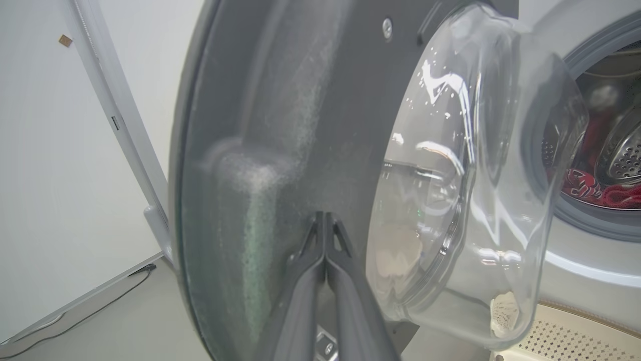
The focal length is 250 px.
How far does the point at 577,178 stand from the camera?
36.9 cm

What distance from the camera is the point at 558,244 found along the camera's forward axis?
1.288 feet

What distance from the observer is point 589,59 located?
0.28m

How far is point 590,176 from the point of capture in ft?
1.18

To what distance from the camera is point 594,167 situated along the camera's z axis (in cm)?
35.4
